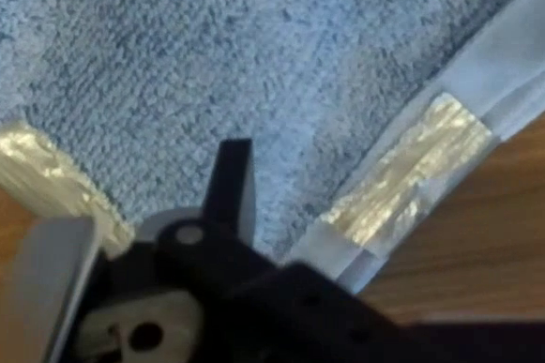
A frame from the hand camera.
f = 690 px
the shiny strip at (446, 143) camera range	19.5 centimetres
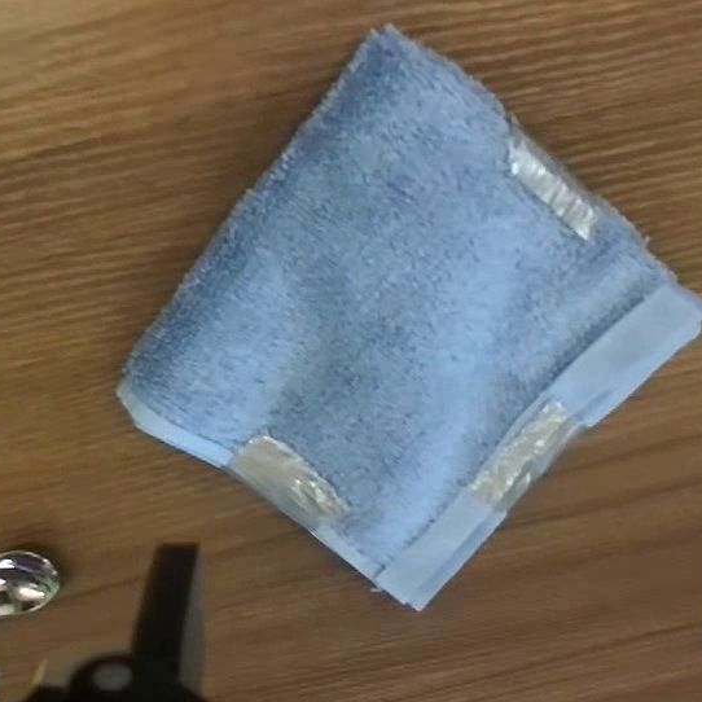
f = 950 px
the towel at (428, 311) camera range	35.3 centimetres
